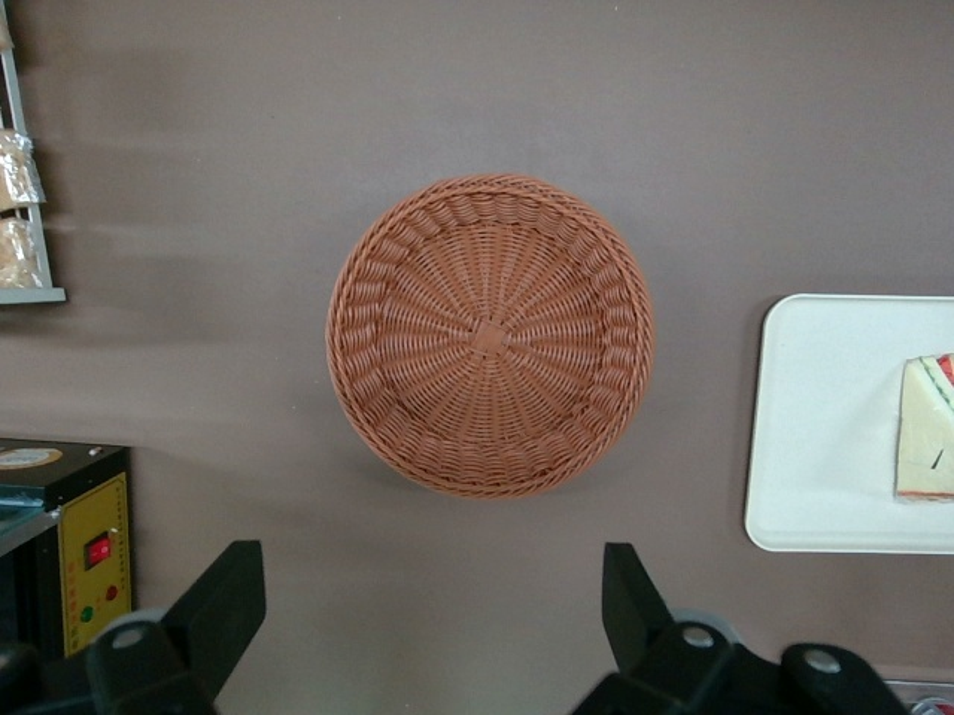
**Question:** How much reach is still needed along the approach axis to get level with the basket near (492, 332)?
**Answer:** around 39.7 cm

**Question:** How should I move — left/right, up/down — so the gripper aims at the basket near (492, 332)?
**Answer:** right: 2.5 cm; up: 1.8 cm

